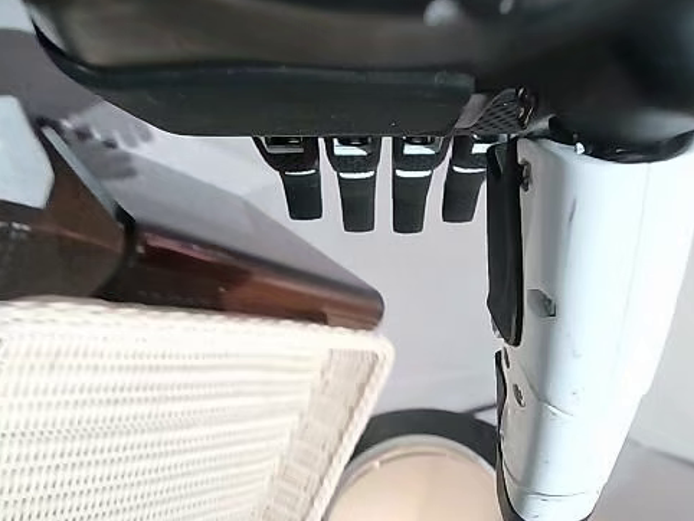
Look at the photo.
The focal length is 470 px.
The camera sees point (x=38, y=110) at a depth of 22.3 in.
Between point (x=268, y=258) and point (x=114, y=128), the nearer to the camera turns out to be point (x=268, y=258).
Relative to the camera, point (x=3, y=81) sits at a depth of 21.2 in.
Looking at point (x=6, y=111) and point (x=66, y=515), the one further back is point (x=6, y=111).
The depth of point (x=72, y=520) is 13.1 in.
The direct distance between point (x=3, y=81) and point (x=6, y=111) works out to 1.2 in.
